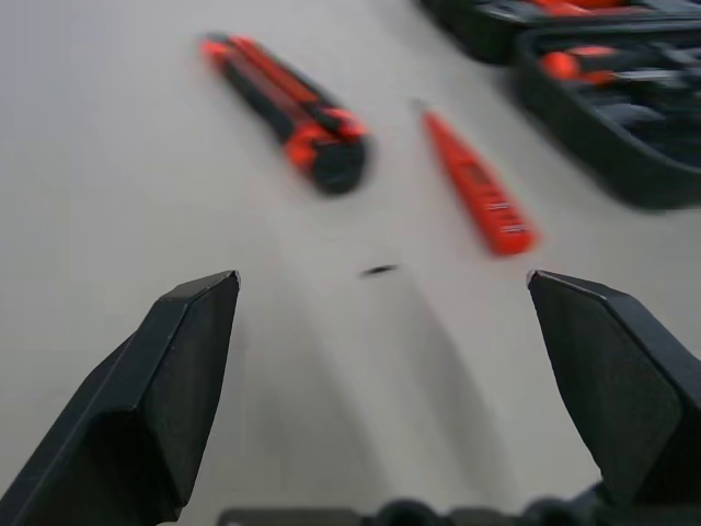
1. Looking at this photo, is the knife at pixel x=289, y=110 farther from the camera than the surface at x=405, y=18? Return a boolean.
False
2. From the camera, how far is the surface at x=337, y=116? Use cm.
19.8
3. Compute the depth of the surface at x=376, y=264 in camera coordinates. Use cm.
16.5
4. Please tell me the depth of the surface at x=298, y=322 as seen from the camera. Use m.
0.143
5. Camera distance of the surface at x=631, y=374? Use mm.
66
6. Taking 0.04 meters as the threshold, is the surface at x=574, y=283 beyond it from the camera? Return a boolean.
True
